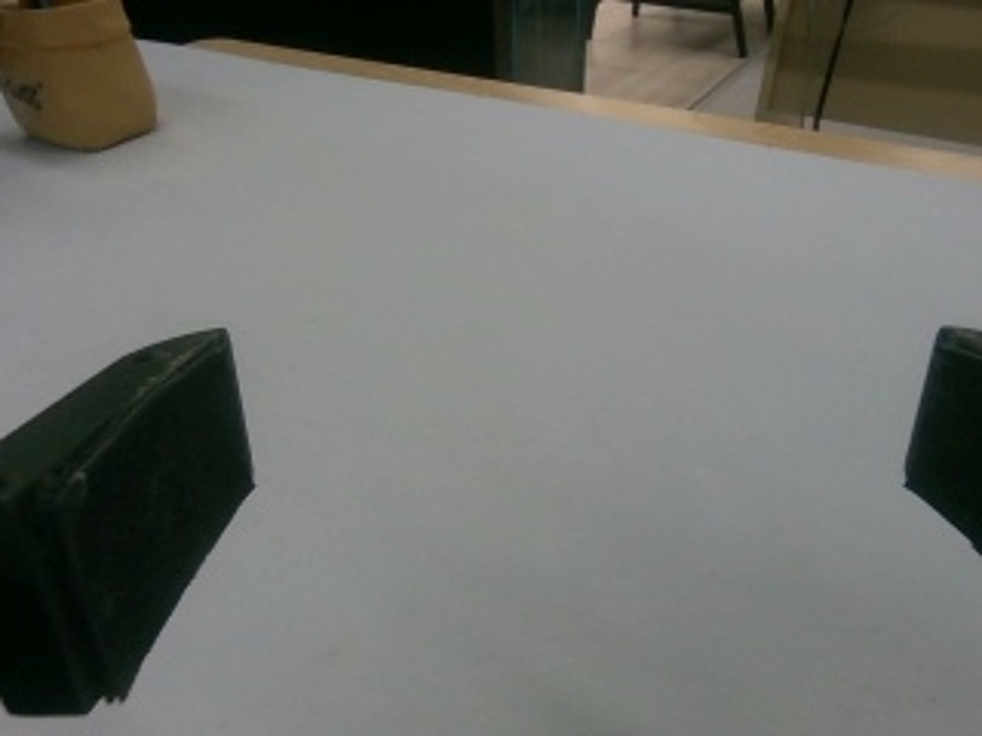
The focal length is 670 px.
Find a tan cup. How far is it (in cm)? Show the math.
Position in the image: (69, 84)
Endpoints: (2, 88), (134, 38)
Size in pixels = √((134 - 2)² + (88 - 38)²) = 141 px
Real size ≈ 7.8 cm
Distance from the camera = focal length · real size / size in pixels = 670 · 7.8 / 141 = 37.1 cm
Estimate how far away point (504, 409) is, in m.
0.220
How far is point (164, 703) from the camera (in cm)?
14.7
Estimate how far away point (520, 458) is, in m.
0.203
